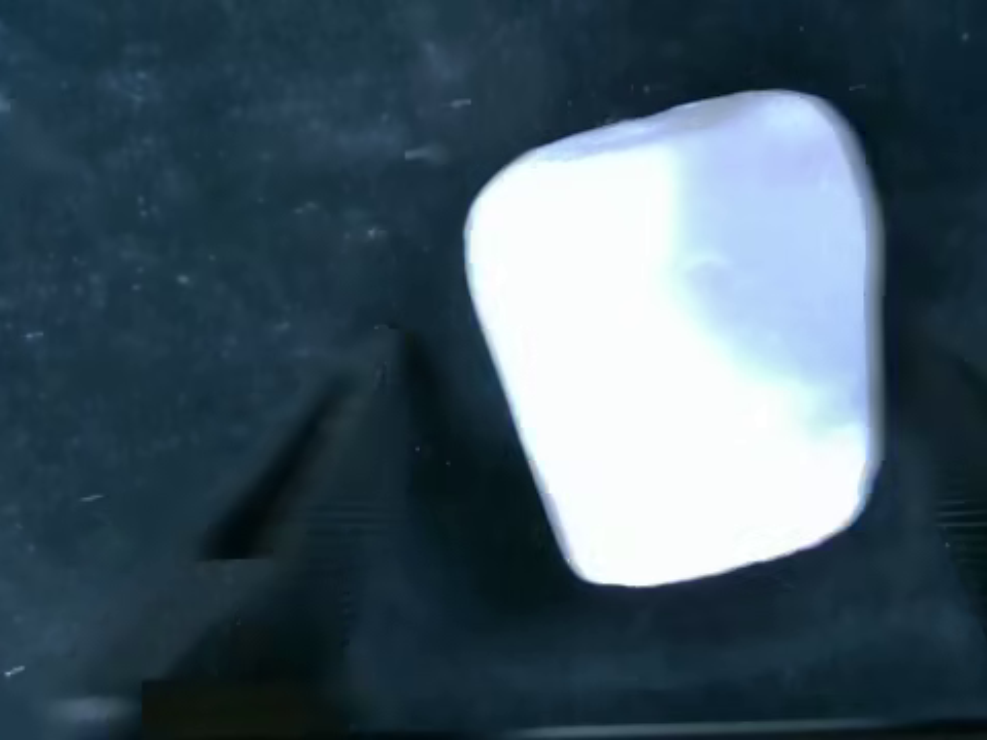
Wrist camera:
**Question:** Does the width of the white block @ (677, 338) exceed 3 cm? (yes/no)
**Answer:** Yes.

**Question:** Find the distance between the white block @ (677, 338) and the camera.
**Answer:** 10.3 cm.

